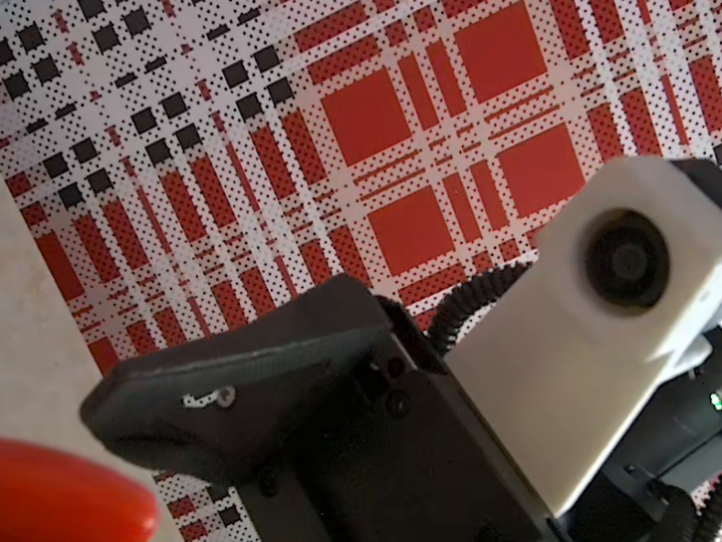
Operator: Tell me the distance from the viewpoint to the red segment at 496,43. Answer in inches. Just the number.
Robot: 25.4
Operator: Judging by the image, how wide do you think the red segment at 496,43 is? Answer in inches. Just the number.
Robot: 2.7
